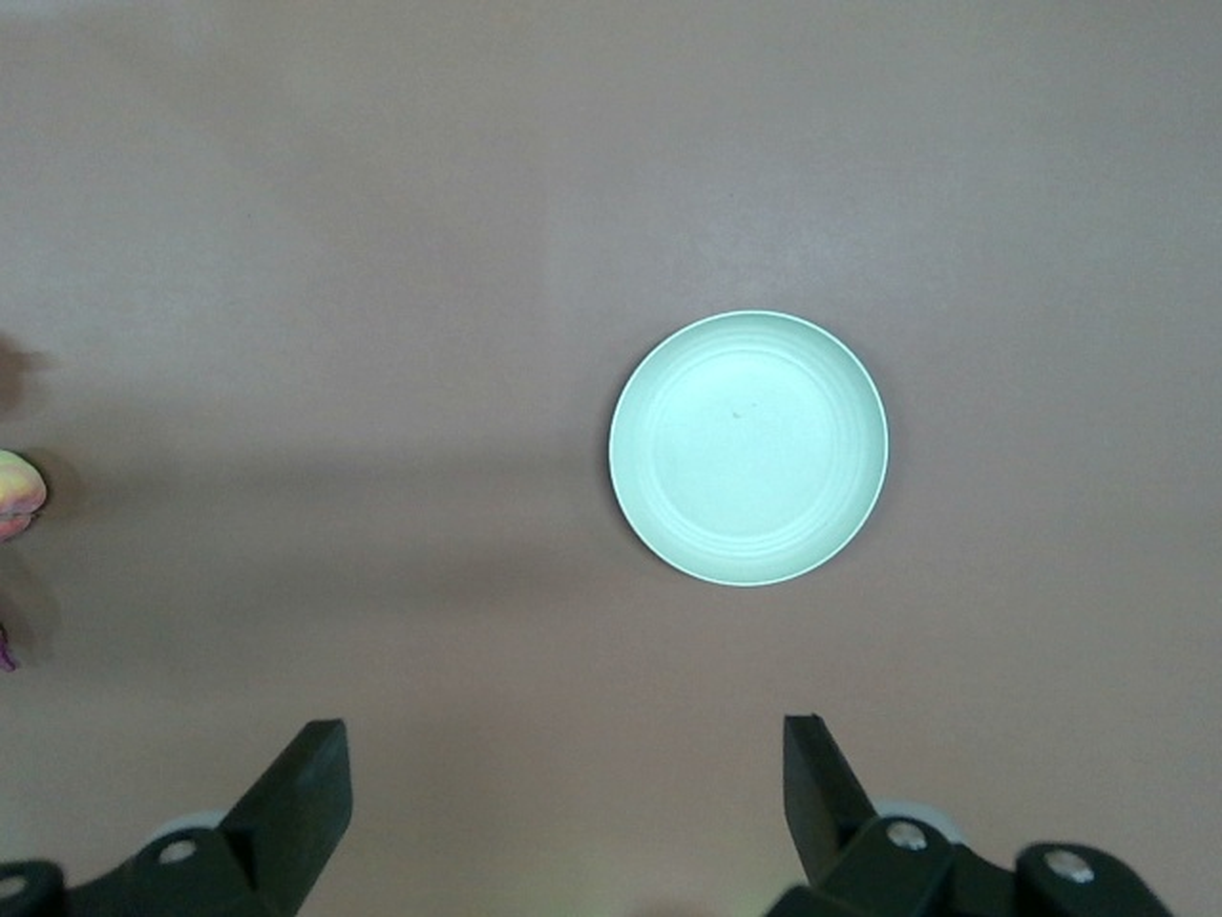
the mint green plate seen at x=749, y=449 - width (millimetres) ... 225
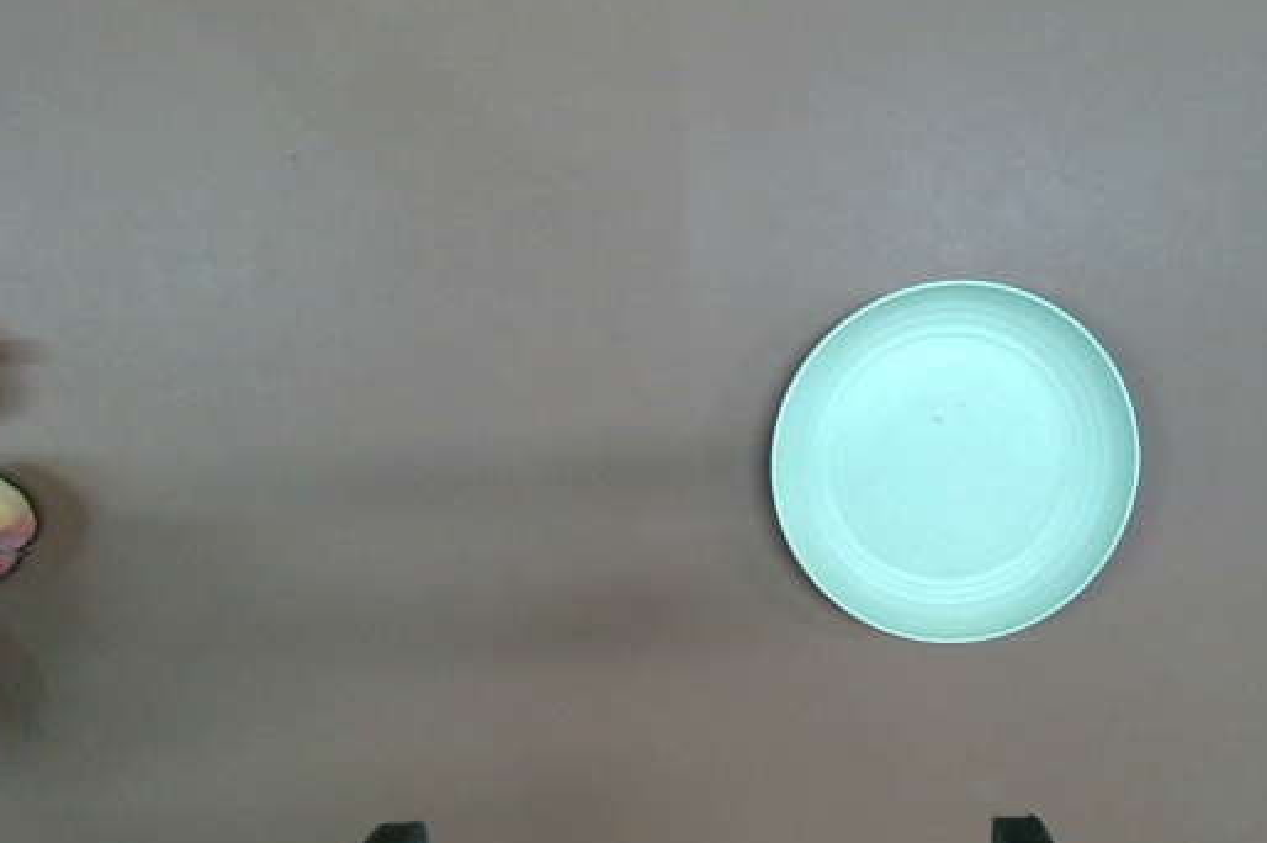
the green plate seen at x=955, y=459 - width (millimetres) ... 224
